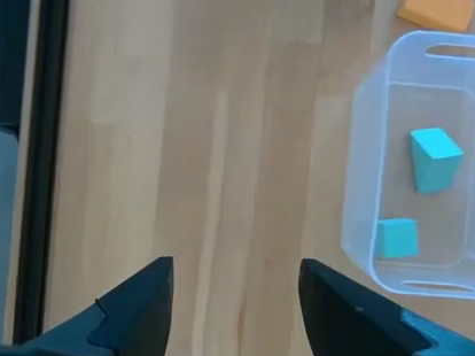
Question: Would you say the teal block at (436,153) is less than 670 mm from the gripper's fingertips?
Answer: Yes

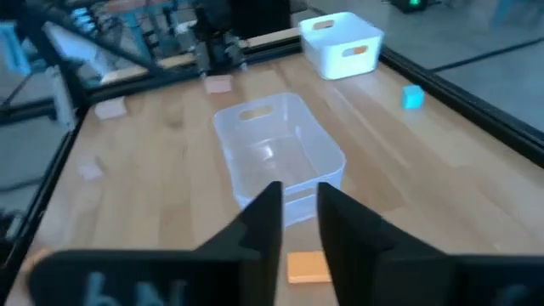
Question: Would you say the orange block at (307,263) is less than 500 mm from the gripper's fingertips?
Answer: Yes

